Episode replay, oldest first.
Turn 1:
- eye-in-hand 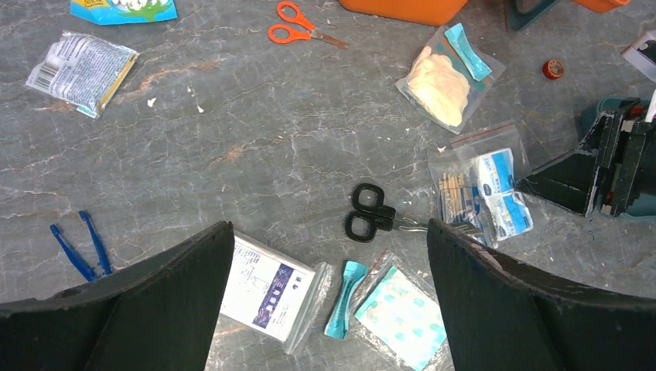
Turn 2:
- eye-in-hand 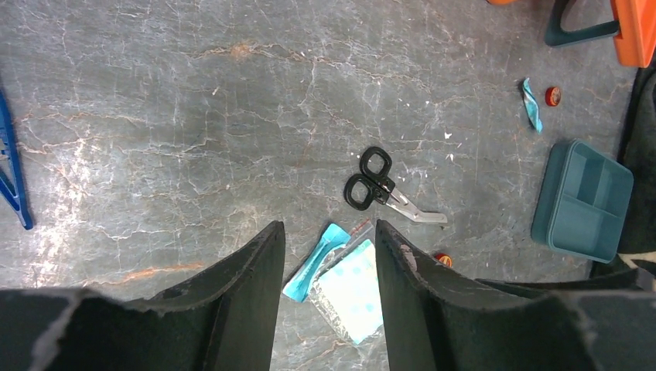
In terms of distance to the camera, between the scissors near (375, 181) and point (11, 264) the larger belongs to the scissors near (375, 181).
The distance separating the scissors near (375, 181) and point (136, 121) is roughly 20.3 cm.
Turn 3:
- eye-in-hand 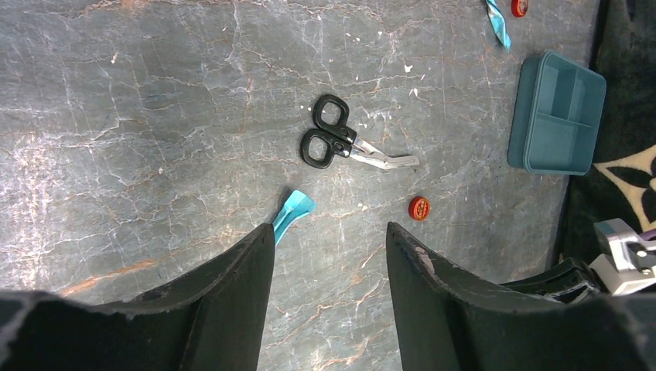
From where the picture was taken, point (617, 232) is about 32.1 cm away.
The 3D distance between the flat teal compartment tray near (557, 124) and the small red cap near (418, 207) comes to 32.0 cm.
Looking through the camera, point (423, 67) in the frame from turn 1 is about 38.5 cm away.
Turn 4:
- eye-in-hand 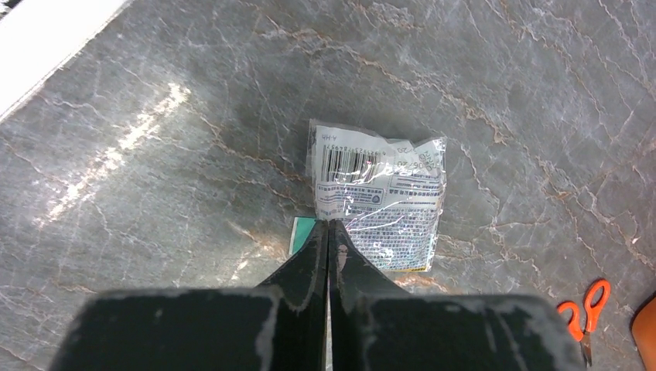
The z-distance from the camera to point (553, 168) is 19.8 cm.
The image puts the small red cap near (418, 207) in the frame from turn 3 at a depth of 36.0 cm.
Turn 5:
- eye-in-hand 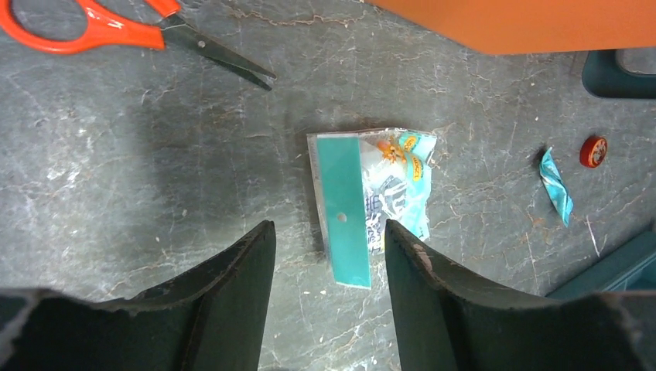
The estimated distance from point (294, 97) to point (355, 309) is 13.3 cm.
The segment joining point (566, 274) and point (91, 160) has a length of 38.6 cm.
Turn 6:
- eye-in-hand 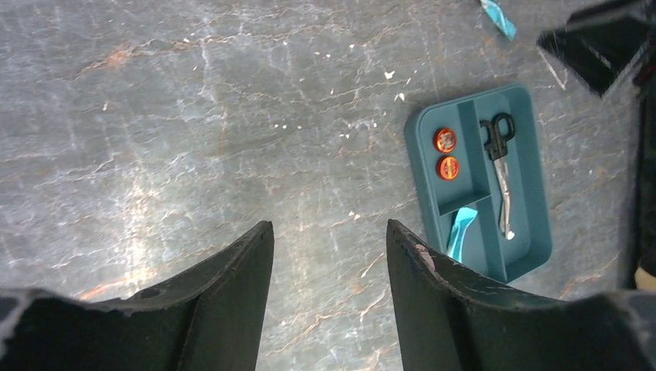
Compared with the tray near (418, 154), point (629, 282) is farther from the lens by 18.0 cm.
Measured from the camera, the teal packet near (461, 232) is 36.4 cm away.
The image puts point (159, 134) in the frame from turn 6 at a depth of 26.1 cm.
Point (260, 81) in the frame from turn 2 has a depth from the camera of 26.2 cm.
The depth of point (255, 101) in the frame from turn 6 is 28.6 cm.
